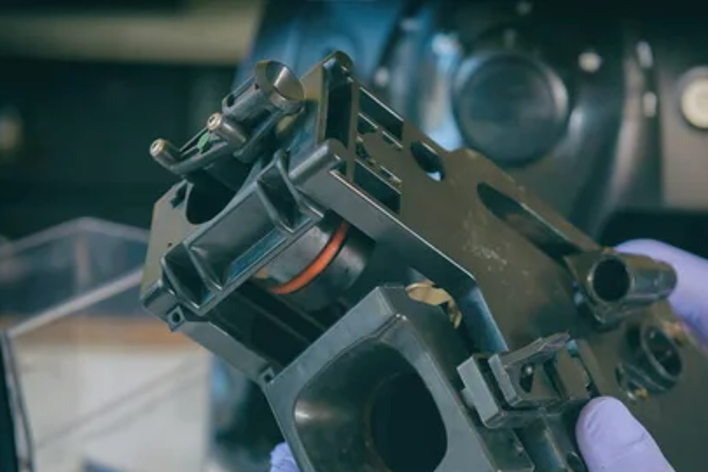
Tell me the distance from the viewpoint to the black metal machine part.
46.0 cm
